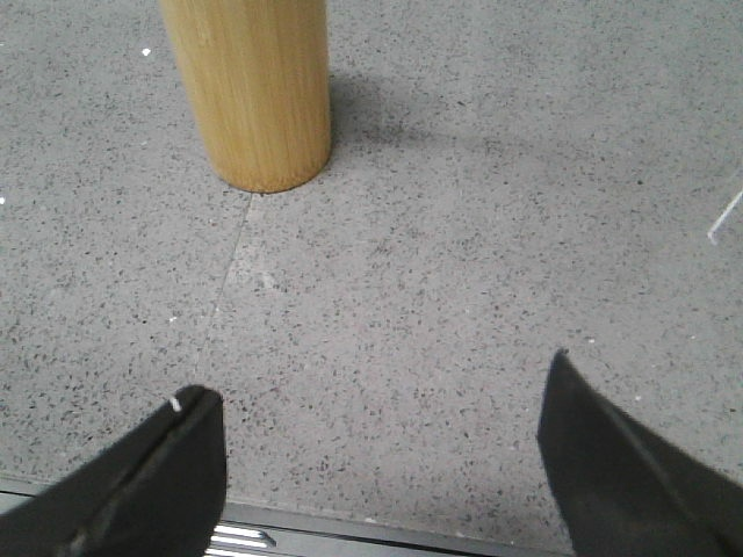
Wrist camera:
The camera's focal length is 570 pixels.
* **sideways move to the bamboo cylinder:** left: 59 mm
* **fingers to the bamboo cylinder forward along the approach axis:** 189 mm
* **Hand cam up/down from the tool axis for the bamboo cylinder:** up
